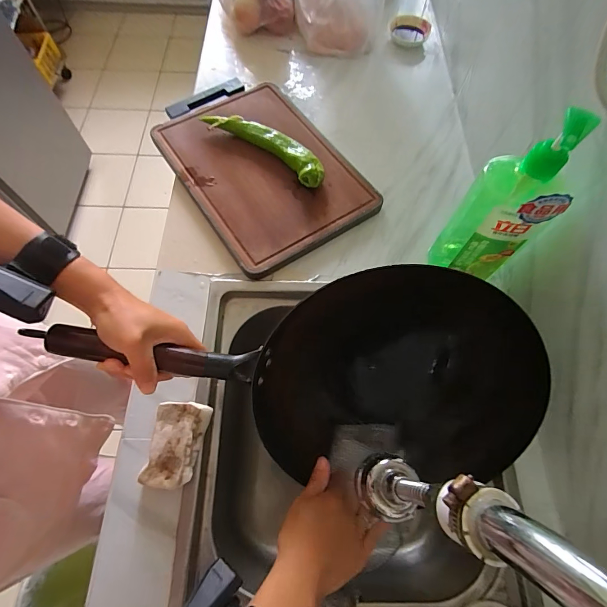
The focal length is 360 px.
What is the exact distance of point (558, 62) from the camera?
0.48 meters

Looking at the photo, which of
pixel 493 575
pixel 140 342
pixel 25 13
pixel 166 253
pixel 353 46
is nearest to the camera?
pixel 140 342

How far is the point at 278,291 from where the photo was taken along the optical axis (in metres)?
0.53

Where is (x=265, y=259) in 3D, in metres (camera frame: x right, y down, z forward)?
(-0.057, -0.066, 0.533)

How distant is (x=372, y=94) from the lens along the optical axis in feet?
2.47

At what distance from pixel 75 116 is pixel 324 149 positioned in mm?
1661

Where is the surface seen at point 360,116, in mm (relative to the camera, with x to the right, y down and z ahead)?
(114, -372, 711)

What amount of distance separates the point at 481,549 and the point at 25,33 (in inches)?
92.98

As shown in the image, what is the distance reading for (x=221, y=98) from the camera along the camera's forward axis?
2.259ft

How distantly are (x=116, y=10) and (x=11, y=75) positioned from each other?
1.23m

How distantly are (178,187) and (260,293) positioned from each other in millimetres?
241

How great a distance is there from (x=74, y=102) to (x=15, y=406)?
1912 mm

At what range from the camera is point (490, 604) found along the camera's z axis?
0.38 meters

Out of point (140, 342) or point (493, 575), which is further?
point (493, 575)

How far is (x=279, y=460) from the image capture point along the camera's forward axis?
431 mm

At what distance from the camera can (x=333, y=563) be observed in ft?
1.13

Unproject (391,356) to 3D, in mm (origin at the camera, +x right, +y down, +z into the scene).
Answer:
(93, 57, 381)

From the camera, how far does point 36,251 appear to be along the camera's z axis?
1.079 feet

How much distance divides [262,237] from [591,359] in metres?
0.45

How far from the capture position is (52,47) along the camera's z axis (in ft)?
5.46

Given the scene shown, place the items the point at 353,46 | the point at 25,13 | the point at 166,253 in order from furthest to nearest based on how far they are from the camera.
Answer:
1. the point at 25,13
2. the point at 353,46
3. the point at 166,253

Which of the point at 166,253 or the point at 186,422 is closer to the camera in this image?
the point at 186,422

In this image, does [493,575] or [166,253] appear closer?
[493,575]
